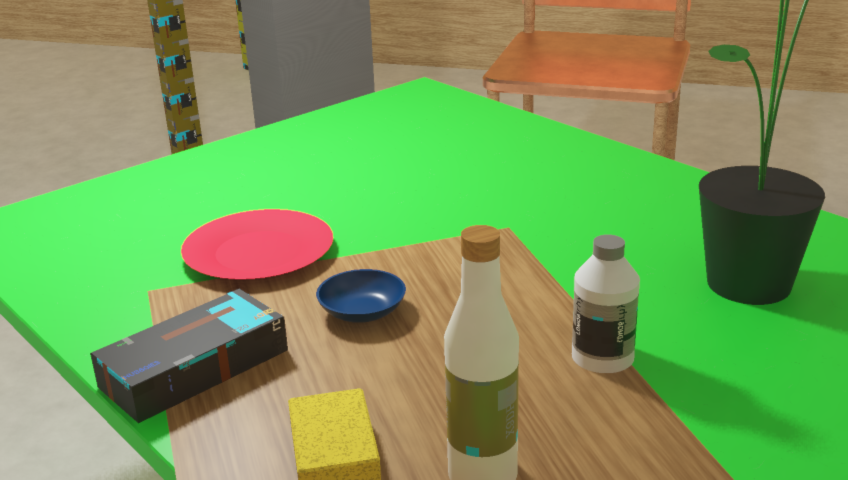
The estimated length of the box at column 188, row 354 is 18.7 cm.
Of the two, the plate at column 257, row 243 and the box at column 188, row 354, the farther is the plate.
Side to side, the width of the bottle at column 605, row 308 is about 6.0 cm.
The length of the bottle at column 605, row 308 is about 13.8 cm.
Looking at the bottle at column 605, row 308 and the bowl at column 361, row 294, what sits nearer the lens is the bottle.
